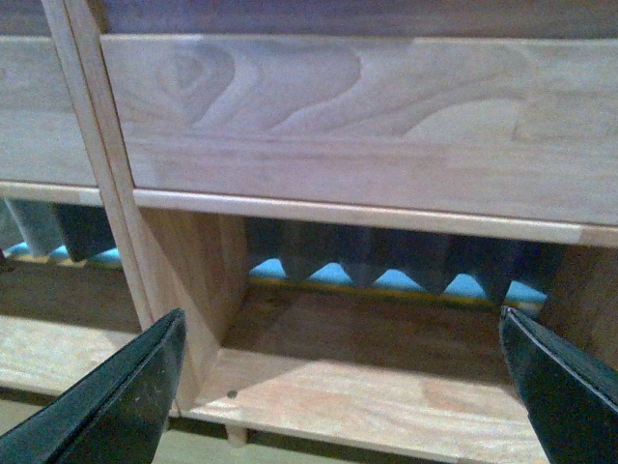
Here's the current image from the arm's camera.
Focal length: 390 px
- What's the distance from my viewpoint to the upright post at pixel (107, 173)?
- 36.8 centimetres.
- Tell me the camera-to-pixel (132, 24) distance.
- 31.2 centimetres.
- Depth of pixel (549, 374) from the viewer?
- 8.2 centimetres.
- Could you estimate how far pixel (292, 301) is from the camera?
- 78.2 centimetres.
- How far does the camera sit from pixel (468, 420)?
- 54.5 centimetres.
